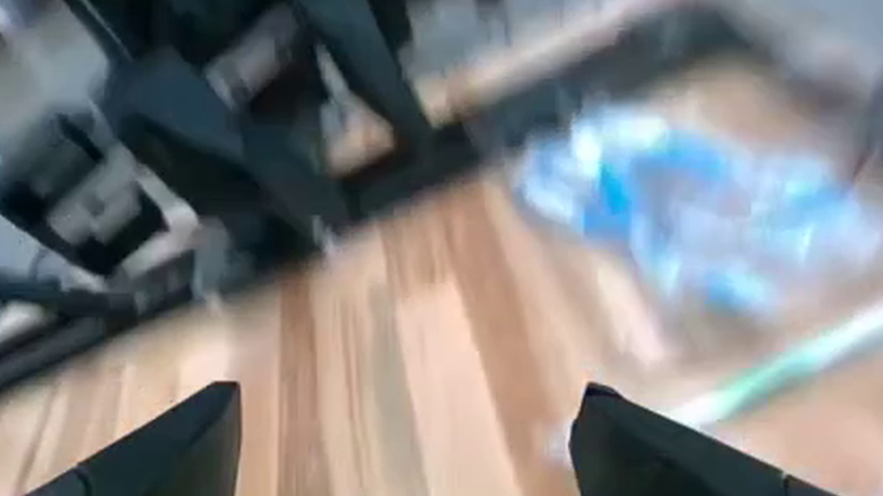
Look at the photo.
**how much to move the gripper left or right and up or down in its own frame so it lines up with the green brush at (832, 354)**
right 199 millimetres, then down 72 millimetres

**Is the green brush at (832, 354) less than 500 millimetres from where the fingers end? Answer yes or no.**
yes

